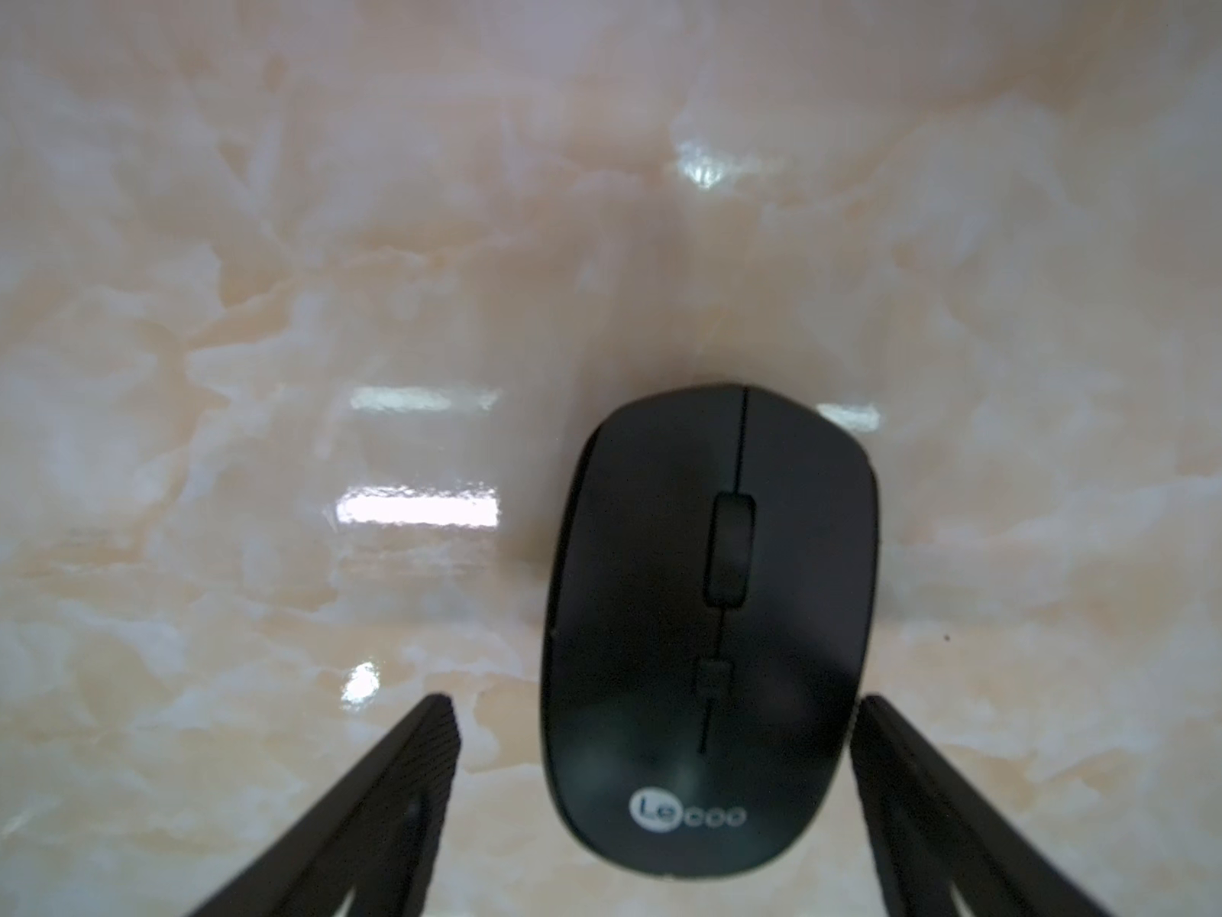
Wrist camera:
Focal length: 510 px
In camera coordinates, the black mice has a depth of 9 cm.
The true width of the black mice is 6 cm.
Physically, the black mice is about 9 cm in length.
